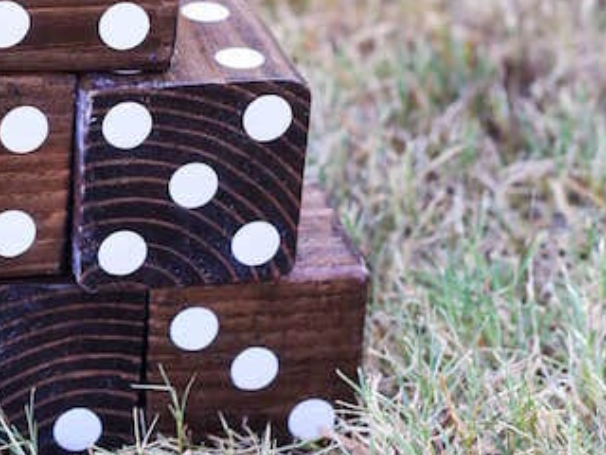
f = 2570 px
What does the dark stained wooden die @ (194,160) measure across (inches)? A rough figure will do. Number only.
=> 4
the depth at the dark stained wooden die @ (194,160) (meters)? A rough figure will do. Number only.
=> 1.02
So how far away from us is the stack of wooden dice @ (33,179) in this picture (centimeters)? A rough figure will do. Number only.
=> 102
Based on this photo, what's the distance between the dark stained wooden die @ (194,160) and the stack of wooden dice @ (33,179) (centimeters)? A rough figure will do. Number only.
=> 6
